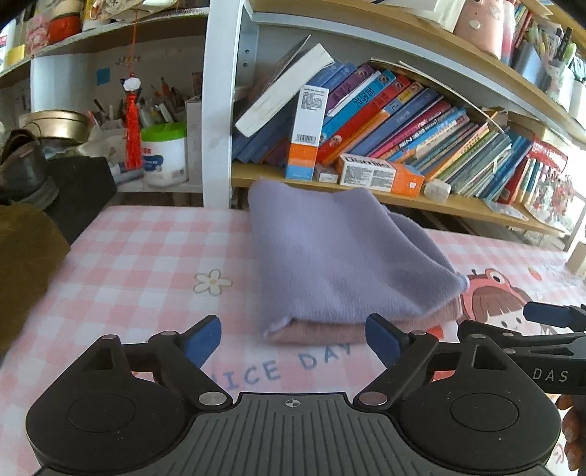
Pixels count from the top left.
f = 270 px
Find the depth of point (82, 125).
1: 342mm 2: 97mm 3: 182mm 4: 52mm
1
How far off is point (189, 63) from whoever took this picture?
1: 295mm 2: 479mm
2
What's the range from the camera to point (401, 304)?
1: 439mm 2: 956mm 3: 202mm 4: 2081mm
3
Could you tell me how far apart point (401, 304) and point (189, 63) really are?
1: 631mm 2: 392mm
1
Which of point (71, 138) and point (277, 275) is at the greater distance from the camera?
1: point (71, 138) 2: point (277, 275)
1
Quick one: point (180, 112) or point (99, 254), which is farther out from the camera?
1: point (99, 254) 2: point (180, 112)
2
